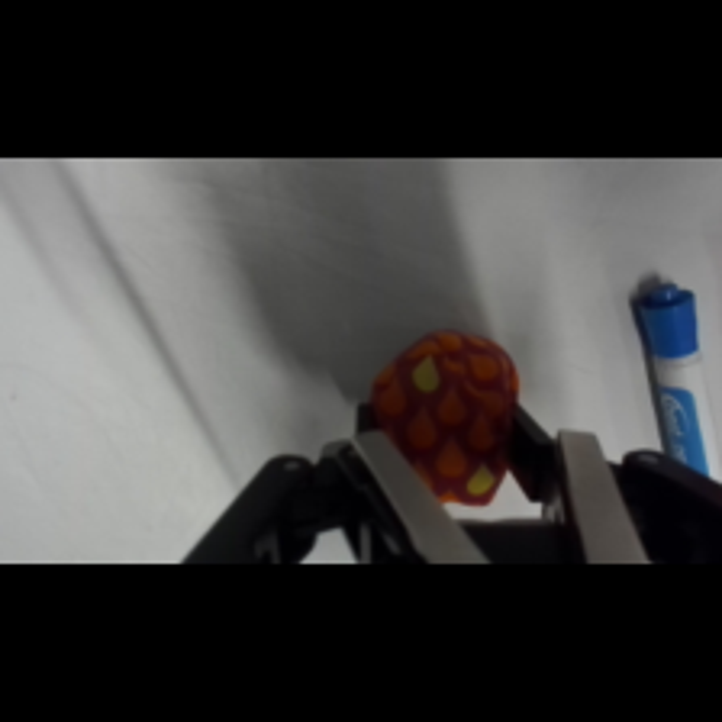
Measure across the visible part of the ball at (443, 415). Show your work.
Actual size: about 4.7 cm
Endpoints: (373, 406), (510, 425)
Size in the image = sqrt((510 - 373)^2 + (425 - 406)^2) = 138 px
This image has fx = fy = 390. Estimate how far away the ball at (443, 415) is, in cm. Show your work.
Distance from the camera = focal length * actual size / size in the image = 390 * 4.7 / 138 = 13.3 cm
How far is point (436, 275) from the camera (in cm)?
16.3
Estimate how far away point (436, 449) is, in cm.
13.1
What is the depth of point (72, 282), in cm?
16.5
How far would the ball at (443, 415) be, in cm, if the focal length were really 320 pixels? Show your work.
Distance from the camera = focal length * actual size / size in the image = 320 * 4.7 / 138 = 10.9 cm
